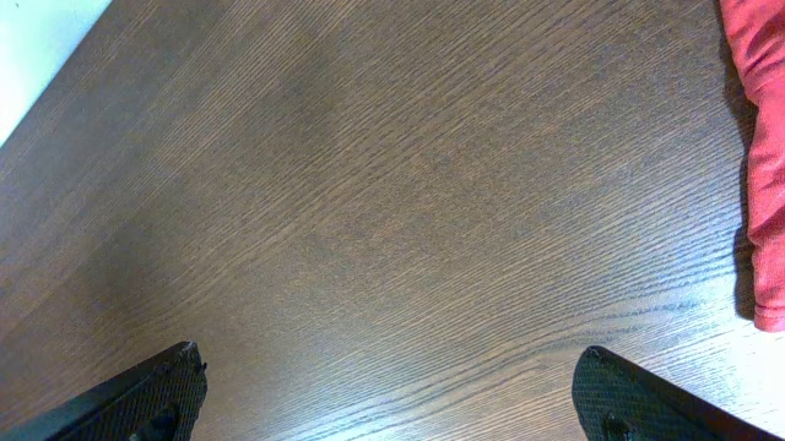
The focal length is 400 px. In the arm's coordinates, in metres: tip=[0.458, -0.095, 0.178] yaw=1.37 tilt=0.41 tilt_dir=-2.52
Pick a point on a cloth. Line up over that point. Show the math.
Cloth: at (764, 42)
Where the gripper would land: (473, 231)
Offset right in the image ≈ 0.140 m
Offset up in the image ≈ 0.107 m
Image right, in the arm's axes = (cos(yaw), sin(yaw)) = (cos(1.37), sin(1.37)) = (0.199, 0.980)
Image up, in the arm's axes = (-sin(yaw), cos(yaw)) = (-0.980, 0.199)
Move = offset right × image right + offset up × image up = 0.140 × (0.199, 0.980) + 0.107 × (-0.980, 0.199) = (-0.077, 0.158) m
New position = tip + move = (0.458, -0.095) + (-0.077, 0.158) = (0.381, 0.063) m
Distance to move = √((-0.077)² + 0.158²) = 0.176 m
Lined up before the move (within 0.02 m)? 0.176 ≥ 0.02, so no
